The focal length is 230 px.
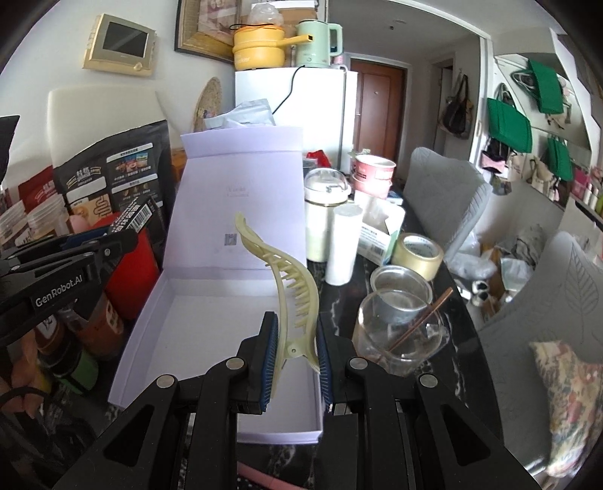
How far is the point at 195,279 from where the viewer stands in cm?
33.4

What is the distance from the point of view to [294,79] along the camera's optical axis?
0.73m

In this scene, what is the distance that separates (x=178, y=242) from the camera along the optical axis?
1.091 feet

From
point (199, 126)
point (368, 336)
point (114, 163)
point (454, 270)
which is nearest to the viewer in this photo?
point (368, 336)

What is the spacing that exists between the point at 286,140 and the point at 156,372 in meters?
0.42

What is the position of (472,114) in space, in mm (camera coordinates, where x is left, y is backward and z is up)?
(-1434, -1206, 1167)

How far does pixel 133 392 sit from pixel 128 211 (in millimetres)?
212

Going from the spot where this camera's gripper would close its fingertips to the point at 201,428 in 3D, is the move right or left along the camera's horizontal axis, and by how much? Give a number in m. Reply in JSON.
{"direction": "left", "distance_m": 0.026}

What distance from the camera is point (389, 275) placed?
350 mm

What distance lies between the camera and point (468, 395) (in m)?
0.21

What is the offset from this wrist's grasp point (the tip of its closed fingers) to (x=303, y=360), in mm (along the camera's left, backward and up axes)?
(-7, -142, -93)

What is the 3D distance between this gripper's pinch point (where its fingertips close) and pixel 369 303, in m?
0.11

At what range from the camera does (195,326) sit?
30.3 centimetres

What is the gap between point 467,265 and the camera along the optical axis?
139.2 cm

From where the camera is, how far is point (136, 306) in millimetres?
284

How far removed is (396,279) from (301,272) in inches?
10.89

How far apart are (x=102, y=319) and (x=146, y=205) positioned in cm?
18.7

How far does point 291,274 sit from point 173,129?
722mm

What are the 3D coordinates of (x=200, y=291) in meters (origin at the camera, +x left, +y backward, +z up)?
(0.154, -0.347, -0.055)

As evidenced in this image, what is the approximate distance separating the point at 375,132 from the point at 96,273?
3.96m

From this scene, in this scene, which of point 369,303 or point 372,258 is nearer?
point 369,303

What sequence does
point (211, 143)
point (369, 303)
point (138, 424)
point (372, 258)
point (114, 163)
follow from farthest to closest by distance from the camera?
1. point (372, 258)
2. point (211, 143)
3. point (114, 163)
4. point (369, 303)
5. point (138, 424)

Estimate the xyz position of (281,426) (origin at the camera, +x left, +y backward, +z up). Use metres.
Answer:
(0.016, -0.202, -0.183)

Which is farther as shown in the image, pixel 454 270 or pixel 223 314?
pixel 454 270

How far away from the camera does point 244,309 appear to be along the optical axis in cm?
33.6

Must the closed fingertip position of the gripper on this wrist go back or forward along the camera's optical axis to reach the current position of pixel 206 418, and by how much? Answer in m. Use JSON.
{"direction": "back", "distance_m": 0.081}
